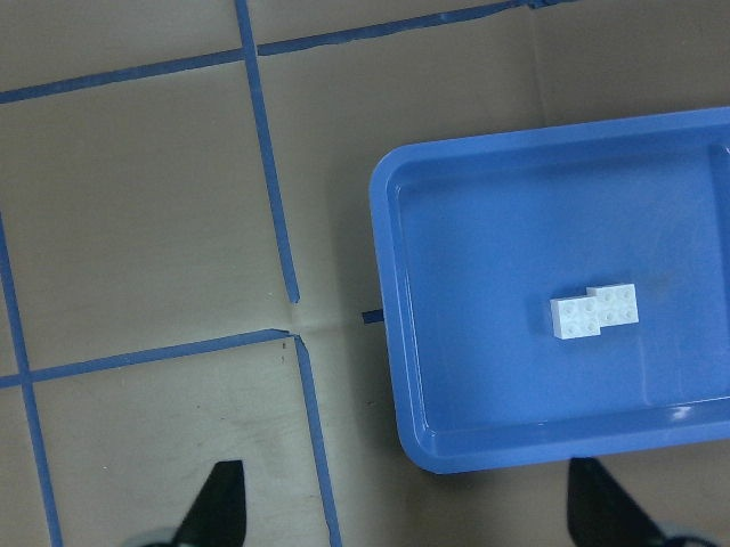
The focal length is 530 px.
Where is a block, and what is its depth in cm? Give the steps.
Location: (574, 313)
Edge pixels: (552, 320), (596, 315)
Size in pixels = √((596 − 552)² + (320 − 315)²) = 44 px
True size ≈ 3.5 cm
Distance = focal length × true size ÷ size in pixels = 530 × 3.5 ÷ 44 = 42.2 cm
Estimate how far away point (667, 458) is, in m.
0.455
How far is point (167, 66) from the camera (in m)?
0.450
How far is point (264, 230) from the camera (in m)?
0.453
